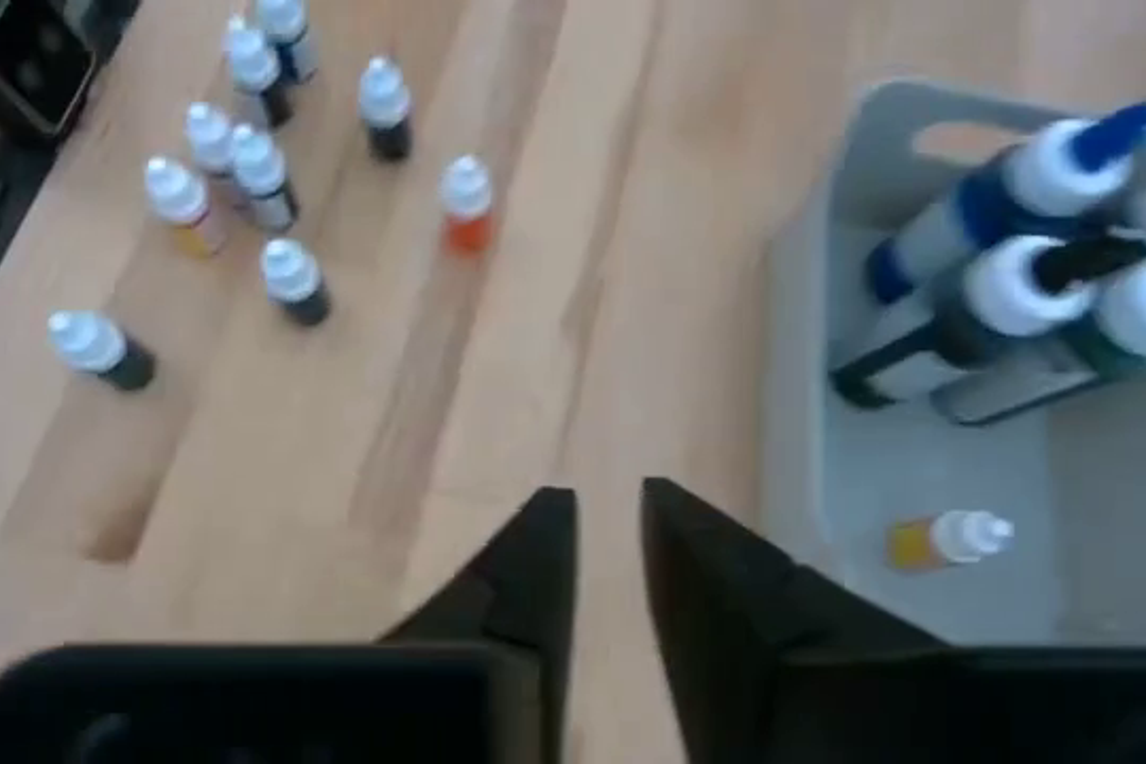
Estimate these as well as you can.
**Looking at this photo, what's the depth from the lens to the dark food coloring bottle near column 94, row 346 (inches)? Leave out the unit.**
8.8

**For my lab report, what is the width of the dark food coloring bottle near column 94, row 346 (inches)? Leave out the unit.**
0.7

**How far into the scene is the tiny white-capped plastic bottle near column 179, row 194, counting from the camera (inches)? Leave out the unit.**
9.6

